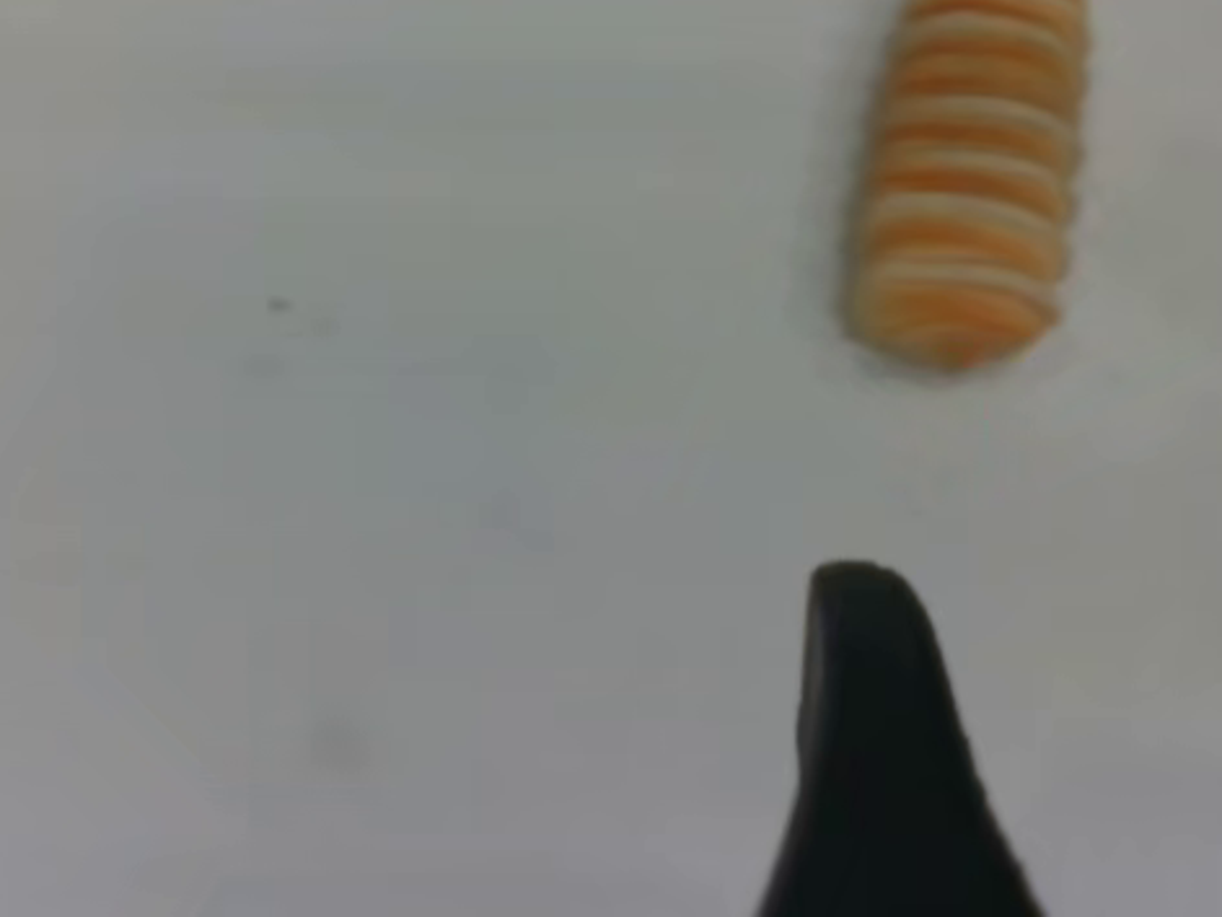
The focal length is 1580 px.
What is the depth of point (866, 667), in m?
0.108
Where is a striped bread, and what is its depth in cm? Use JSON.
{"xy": [959, 249], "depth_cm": 45.6}
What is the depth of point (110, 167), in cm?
50.1
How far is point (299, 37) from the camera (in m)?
0.524
